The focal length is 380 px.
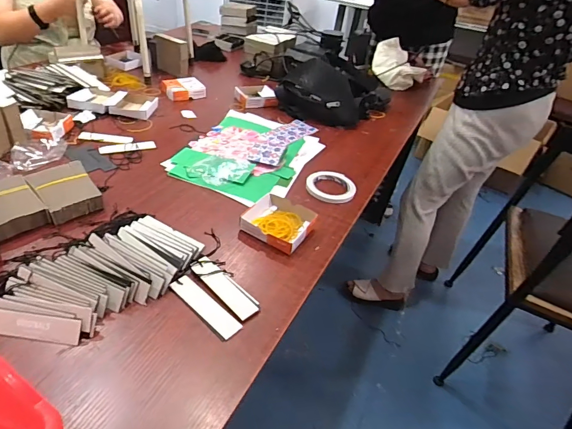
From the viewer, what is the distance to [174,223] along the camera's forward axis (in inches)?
26.73

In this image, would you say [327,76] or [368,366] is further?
[368,366]

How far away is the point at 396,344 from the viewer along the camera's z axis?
4.774 ft

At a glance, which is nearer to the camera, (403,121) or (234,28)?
(403,121)

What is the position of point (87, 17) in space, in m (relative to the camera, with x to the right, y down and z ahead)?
(-0.792, -0.786, 1.425)

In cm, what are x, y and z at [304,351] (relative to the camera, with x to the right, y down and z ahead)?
(6.1, 48.0, 133.2)

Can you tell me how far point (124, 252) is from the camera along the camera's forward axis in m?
0.561

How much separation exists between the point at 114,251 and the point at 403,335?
1264 mm

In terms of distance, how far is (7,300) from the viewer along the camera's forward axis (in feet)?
1.518

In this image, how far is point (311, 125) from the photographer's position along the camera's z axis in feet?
3.631

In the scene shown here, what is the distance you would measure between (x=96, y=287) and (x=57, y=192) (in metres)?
0.244

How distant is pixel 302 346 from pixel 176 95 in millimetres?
947

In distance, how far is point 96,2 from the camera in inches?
54.27

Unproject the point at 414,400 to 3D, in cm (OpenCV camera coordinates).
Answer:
(41.9, 61.5, 129.6)

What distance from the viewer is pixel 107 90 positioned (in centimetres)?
107.9

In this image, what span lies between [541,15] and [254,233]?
3.050 feet

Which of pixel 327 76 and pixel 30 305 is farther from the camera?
pixel 327 76

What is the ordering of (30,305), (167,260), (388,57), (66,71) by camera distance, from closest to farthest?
(30,305) < (167,260) < (66,71) < (388,57)

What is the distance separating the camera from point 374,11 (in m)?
1.542

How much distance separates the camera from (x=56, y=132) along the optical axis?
2.744ft

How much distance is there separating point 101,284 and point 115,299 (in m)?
0.029

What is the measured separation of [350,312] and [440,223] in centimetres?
59.4

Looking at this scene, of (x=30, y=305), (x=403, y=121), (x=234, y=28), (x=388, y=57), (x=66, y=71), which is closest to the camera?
(x=30, y=305)
